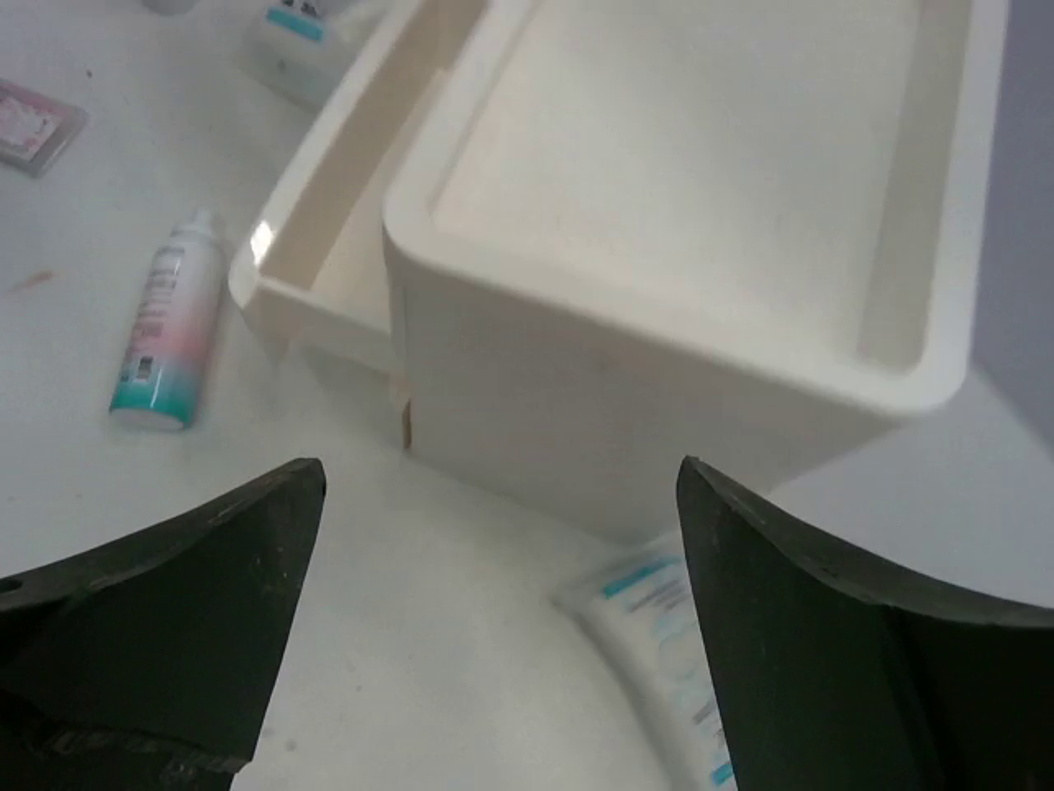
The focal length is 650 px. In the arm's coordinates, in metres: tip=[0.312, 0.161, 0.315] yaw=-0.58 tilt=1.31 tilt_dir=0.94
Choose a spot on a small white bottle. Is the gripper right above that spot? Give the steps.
Small white bottle: pixel (162, 369)
Spot straight below the gripper: (432, 610)
Gap right in the image ≈ -0.176 m
Gap up in the image ≈ 0.131 m
Image right, in the arm's axes = (cos(yaw), sin(yaw)) = (cos(-0.58), sin(-0.58)) = (0.836, -0.548)
Image up, in the arm's axes = (-sin(yaw), cos(yaw)) = (0.548, 0.836)
Move = gap right × image right + gap up × image up = -0.176 × (0.836, -0.548) + 0.131 × (0.548, 0.836) = (-0.075, 0.206) m
Goal = tip + move = (0.312, 0.161) + (-0.075, 0.206) = (0.237, 0.367) m
Distance to move = √((-0.075)² + 0.206²) = 0.219 m
Lined up (within 0.02 m)? 0.219 ≥ 0.02, so no
